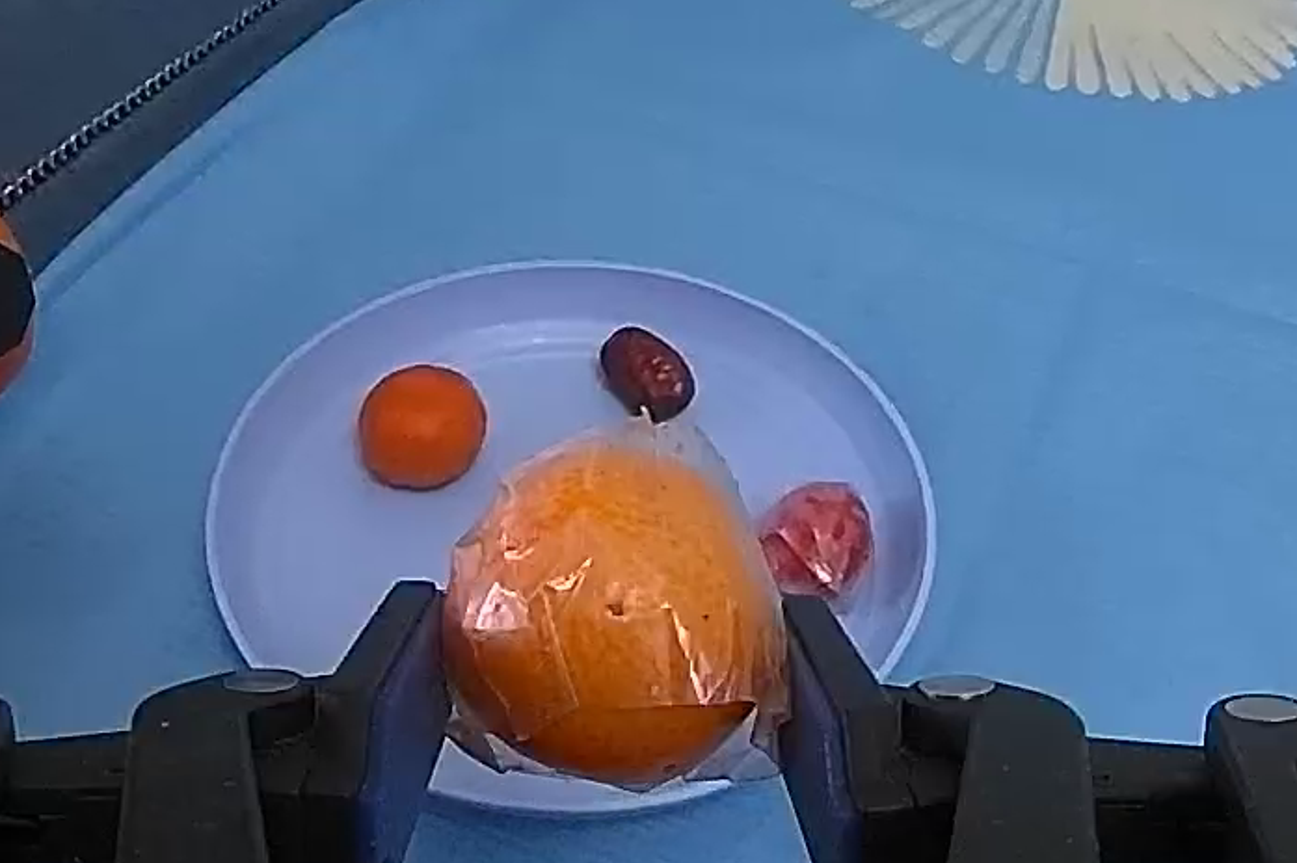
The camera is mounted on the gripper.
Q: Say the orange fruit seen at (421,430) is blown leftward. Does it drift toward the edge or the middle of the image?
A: the edge
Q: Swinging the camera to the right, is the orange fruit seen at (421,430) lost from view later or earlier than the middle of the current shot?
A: earlier
